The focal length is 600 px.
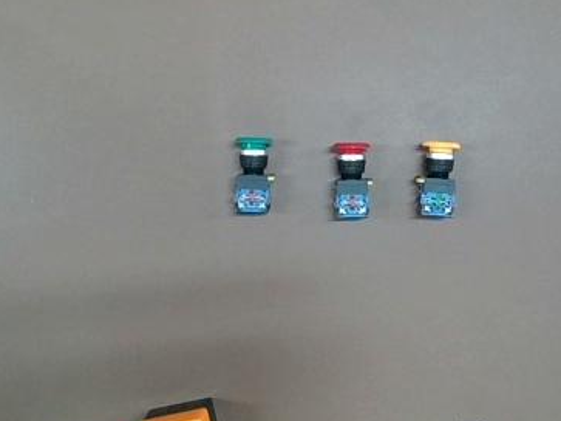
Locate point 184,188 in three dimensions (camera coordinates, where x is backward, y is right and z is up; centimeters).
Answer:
(-64.8, -10.1, 2.4)

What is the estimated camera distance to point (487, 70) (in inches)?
24.42

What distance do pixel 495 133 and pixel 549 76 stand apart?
0.083 m

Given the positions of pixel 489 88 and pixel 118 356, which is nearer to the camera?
pixel 489 88

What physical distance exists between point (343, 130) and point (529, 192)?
0.210 m

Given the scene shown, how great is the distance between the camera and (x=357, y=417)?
0.649m

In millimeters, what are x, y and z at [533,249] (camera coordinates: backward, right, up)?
(-627, 273, -43)

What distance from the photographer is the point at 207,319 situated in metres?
0.654

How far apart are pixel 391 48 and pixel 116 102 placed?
0.297 meters

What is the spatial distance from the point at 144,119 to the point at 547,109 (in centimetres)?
42.9

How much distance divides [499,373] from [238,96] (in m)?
0.412

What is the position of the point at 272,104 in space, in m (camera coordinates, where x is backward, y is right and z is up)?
(-0.637, -0.007, 0.112)

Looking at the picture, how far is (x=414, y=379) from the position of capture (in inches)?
25.30

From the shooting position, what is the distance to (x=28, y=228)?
66.1 centimetres

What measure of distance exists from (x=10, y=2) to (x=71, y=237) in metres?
0.256

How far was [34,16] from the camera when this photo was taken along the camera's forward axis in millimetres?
648

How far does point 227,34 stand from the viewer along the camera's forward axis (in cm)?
63.6

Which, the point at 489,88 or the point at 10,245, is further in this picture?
the point at 10,245

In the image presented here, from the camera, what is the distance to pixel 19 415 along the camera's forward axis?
67.3cm

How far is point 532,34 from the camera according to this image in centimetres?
61.5
